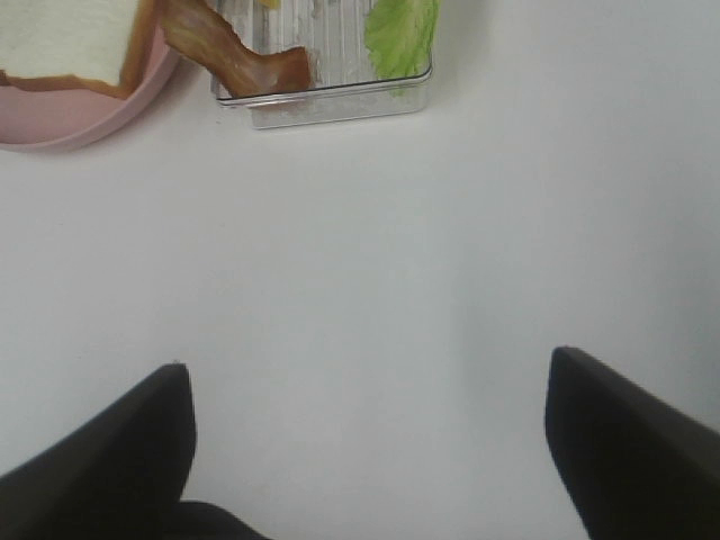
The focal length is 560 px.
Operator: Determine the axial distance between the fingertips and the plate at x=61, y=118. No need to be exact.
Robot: Approx. 0.30 meters
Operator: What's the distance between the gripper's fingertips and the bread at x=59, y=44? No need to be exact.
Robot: Approx. 0.37 meters
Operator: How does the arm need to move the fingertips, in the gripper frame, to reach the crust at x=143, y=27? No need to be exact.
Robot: Left: 0.14 meters, then up: 0.08 meters, then forward: 0.31 meters
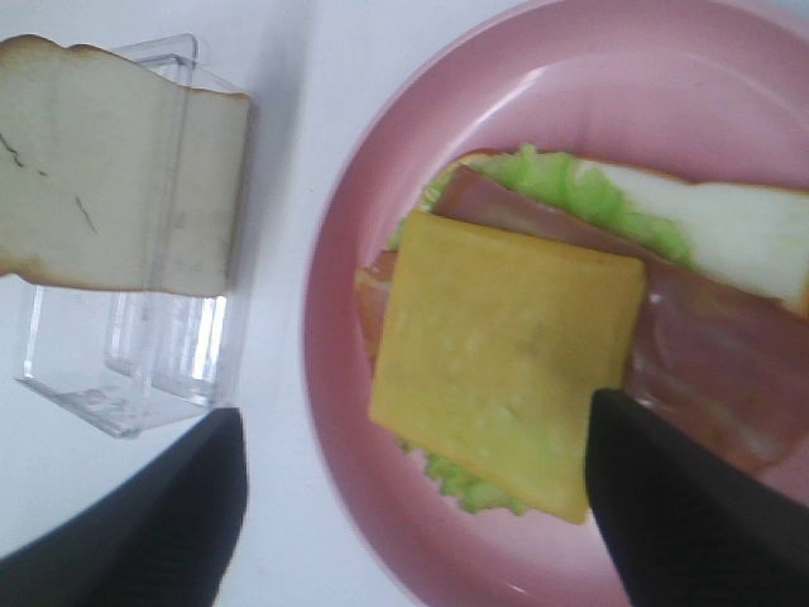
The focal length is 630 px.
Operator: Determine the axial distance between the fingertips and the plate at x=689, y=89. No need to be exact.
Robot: Approx. 0.10 meters
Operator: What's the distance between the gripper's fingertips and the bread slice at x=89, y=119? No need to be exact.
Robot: Approx. 0.22 meters
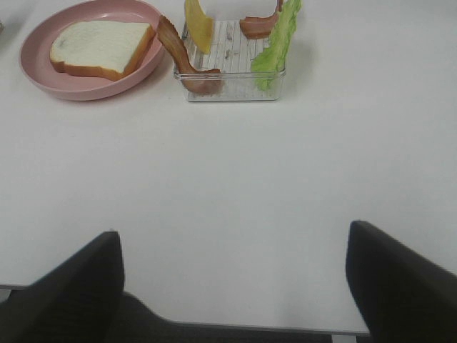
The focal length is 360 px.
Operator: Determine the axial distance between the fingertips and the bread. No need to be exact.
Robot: Approx. 0.41 meters
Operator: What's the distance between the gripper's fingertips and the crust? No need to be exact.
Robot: Approx. 0.44 meters
